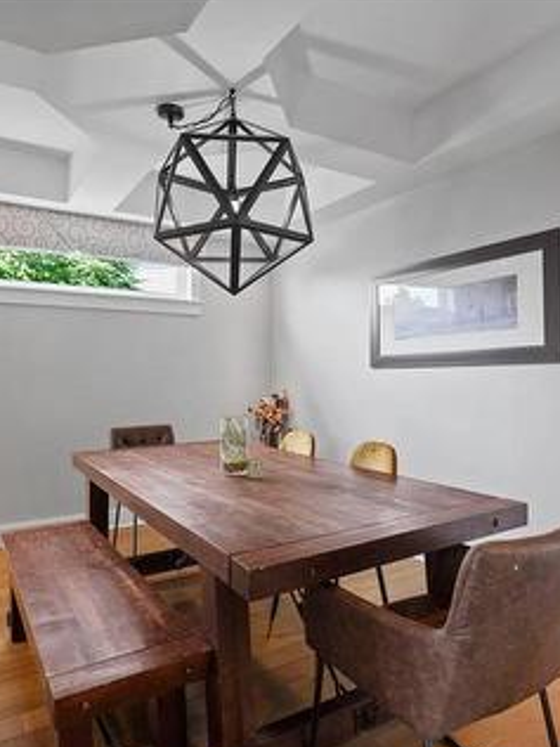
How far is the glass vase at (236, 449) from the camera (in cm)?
210.5
